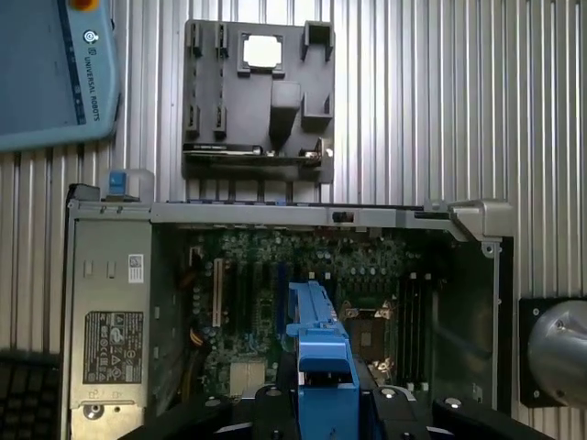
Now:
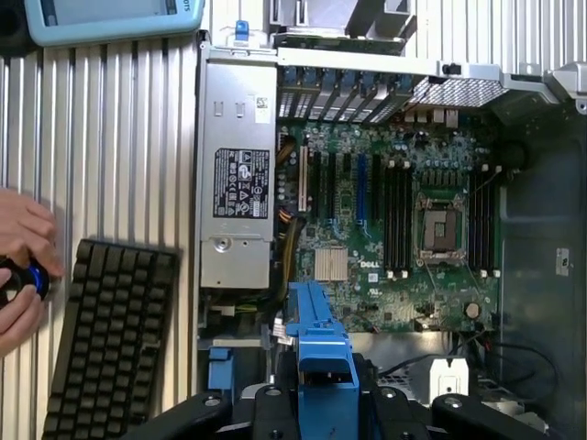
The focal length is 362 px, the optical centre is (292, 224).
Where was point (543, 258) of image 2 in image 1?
[463, 386]
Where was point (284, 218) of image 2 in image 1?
[194, 340]
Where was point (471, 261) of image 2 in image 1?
[400, 372]
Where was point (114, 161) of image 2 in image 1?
[28, 271]
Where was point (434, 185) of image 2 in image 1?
[360, 292]
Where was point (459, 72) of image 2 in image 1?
[351, 220]
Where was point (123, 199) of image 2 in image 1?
[37, 309]
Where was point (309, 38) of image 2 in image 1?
[214, 156]
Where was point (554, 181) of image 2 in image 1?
[472, 311]
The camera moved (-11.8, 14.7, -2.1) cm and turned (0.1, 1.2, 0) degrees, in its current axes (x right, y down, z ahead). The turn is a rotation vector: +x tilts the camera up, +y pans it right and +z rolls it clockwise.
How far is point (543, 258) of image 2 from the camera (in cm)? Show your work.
Same point in image 1: (463, 386)
Lens distortion: small
Corrected for the turn = (463, 386) rotated by (-0.1, -1.2, 0) degrees = (454, 385)
Disparity in y = 385 - 258 = 127 px
Pixels from centre = 385 - 224 = 161 px
Depth = (focal length · move down - pixels from centre · move ahead) / disparity = (362 · 14.7 - 161 · (-2.1)) / 127 = (5321.4 - (-338.1)) / 127 = 5659.5 / 127 = 44.6 cm
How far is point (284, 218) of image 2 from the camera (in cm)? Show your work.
Same point in image 1: (194, 340)
Lens distortion: small
Corrected for the turn = (194, 340) rotated by (-0.1, -1.2, 0) degrees = (186, 341)
Disparity in y = 341 - 218 = 123 px
Pixels from centre = 341 - 224 = 117 px
Depth = (focal length · move down - pixels from centre · move ahead) / disparity = (362 · 14.7 - 117 · (-2.1)) / 123 = (5321.4 - (-245.7)) / 123 = 5567.1 / 123 = 45.3 cm
